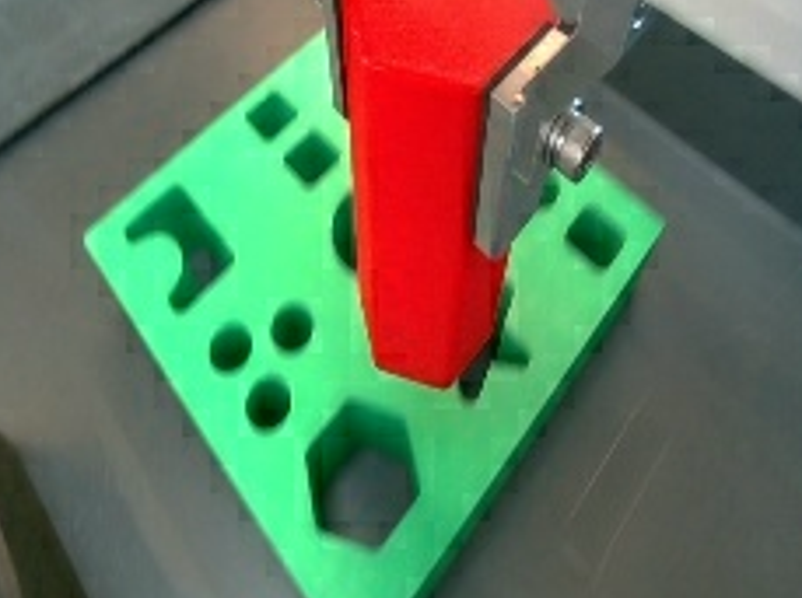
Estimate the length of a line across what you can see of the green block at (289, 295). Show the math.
True span ≈ 24.0 cm
Edges: (136, 193), (520, 450)
Span in pixels = √((520 - 136)² + (450 - 193)²) = 462 px
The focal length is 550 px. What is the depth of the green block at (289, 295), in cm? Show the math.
Depth = focal length × true span / span in pixels = 550 × 24.0 / 462 = 28.6 cm
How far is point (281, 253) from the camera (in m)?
0.30
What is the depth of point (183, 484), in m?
0.30
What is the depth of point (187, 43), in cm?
45.0
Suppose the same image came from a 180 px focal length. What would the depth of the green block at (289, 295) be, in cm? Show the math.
Depth = focal length × true span / span in pixels = 180 × 24.0 / 462 = 9.4 cm
